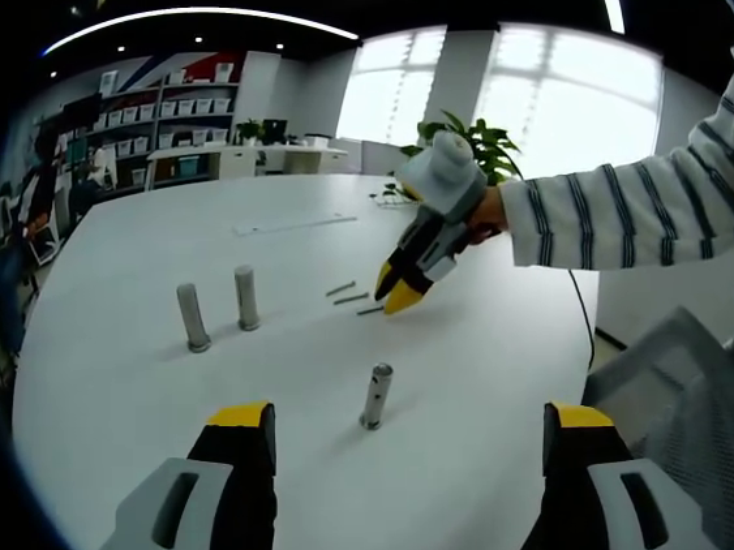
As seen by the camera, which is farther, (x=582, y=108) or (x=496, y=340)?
(x=582, y=108)

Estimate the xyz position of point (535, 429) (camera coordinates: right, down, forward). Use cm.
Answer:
(15.4, 14.7, 19.6)

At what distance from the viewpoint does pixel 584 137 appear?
63.38 inches

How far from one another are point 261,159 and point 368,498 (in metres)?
4.962

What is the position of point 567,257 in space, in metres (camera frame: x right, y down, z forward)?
(0.212, -0.021, 0.238)

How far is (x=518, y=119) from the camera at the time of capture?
2035 mm

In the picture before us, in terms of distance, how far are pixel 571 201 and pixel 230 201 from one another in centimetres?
74.9

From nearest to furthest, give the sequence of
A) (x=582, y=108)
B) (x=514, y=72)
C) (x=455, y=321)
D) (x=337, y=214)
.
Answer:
(x=455, y=321), (x=337, y=214), (x=582, y=108), (x=514, y=72)

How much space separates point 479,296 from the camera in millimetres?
414

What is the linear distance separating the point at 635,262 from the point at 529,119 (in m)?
2.564

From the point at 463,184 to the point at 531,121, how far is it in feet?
8.487

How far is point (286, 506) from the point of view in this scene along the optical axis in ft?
0.415

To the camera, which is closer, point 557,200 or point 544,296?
point 557,200

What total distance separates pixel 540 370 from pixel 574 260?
13.9 centimetres

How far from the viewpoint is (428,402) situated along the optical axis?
224 mm

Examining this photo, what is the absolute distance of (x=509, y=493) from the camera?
0.140 m

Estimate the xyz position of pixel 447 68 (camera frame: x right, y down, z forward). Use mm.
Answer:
(803, -2339, 2374)

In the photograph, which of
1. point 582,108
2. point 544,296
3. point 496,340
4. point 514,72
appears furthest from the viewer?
point 514,72

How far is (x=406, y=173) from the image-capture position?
253 millimetres

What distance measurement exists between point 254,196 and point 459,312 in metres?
0.653

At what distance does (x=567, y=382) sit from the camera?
0.828 feet

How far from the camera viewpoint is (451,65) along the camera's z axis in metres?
2.327

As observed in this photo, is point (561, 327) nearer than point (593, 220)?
No
